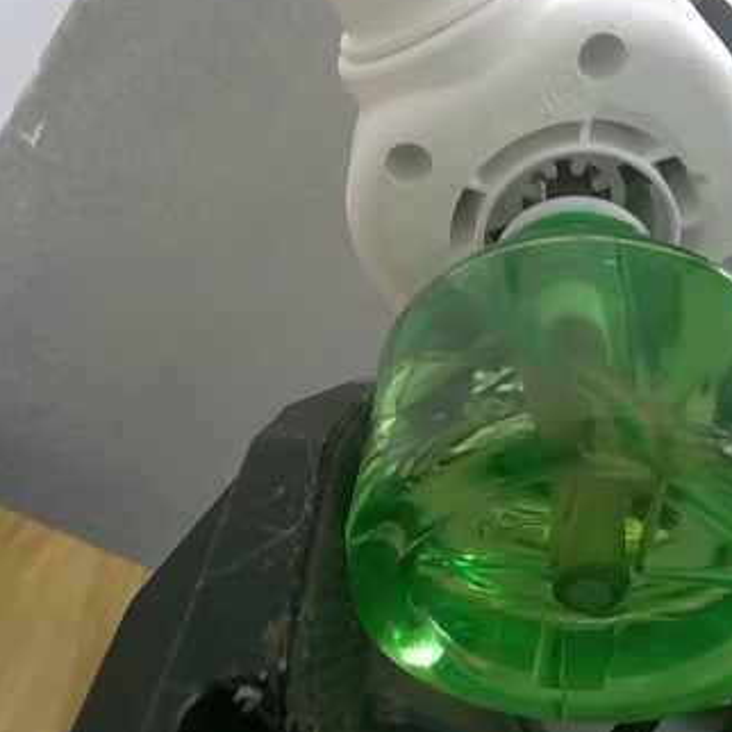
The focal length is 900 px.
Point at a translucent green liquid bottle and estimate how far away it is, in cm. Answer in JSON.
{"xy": [599, 512], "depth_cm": 7.3}
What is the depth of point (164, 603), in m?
0.06
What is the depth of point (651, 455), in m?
0.07
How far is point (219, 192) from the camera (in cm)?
60.1
